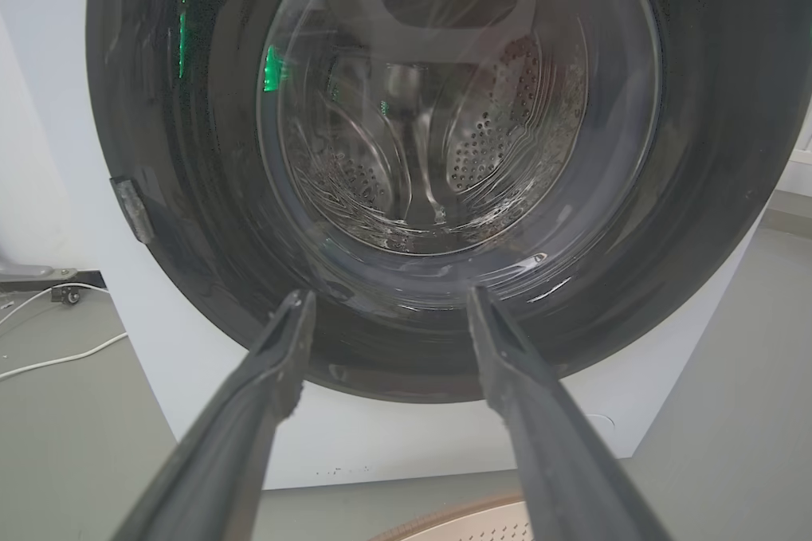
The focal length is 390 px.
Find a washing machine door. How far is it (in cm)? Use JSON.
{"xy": [696, 240], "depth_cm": 31.7}
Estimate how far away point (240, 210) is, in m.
0.304
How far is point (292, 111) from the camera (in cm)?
30.7
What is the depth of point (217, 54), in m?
0.252
